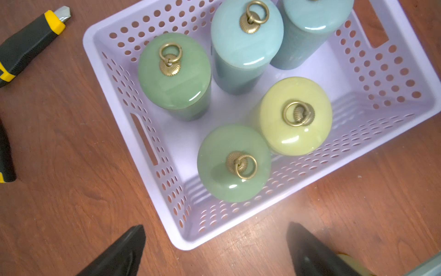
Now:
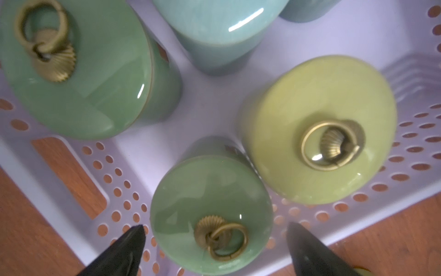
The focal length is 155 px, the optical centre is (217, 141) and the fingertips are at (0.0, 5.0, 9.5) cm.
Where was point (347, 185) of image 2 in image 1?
[310, 140]
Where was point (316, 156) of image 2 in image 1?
[291, 119]
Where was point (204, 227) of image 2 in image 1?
[231, 158]
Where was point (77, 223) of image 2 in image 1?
[148, 163]
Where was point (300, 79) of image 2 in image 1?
[283, 85]
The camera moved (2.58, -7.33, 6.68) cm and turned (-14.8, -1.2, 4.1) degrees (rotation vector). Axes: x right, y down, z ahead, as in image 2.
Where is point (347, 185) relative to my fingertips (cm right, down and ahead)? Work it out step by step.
Match in image 1: (310, 140)
Lens distortion: small
With the camera's turn undone = (310, 140) rotated by (14.8, 1.2, -4.1) degrees = (317, 91)
Shift in y = 91 - 185 = -94 px
Pixels from centre = 91 - 141 = -50 px
Depth = (focal length * move down - pixels from centre * move ahead) / shift = (155 * (-7.33) - (-50) * 6.68) / (-94) = (-1136.15 - (-334)) / (-94) = -802.15 / (-94) = 8.5 cm
Right of the camera: about 7.2 cm
Down from the camera: about 2.3 cm
From the fingertips = (right, down, depth) - fingertips = (7.2, 2.3, 8.5) - (0.0, 5.0, 9.5) = (7.2, -2.7, -1.0) cm
Between the fingers? no
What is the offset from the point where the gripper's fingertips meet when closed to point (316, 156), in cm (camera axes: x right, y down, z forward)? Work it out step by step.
Match in image 1: (291, 119)
Lens distortion: small
With the camera's turn undone = (291, 119) rotated by (14.8, 1.2, -4.1) degrees = (298, 69)
Shift in y = 69 - 156 = -87 px
Pixels from centre = 69 - 141 = -72 px
Depth = (focal length * move down - pixels from centre * move ahead) / shift = (155 * (-7.33) - (-72) * 6.68) / (-87) = (-1136.15 - (-480.96)) / (-87) = -655.19 / (-87) = 7.5 cm
Right of the camera = (x - centre x) * depth / focal length = (316 - 217) * 7.5 / 155 = 4.8 cm
Down from the camera = (y - centre y) * depth / focal length = (156 - 141) * 7.5 / 155 = 0.7 cm
From the fingertips = (right, down, depth) - fingertips = (4.8, 0.7, 7.5) - (0.0, 5.0, 9.5) = (4.8, -4.3, -2.0) cm
Between the fingers? no
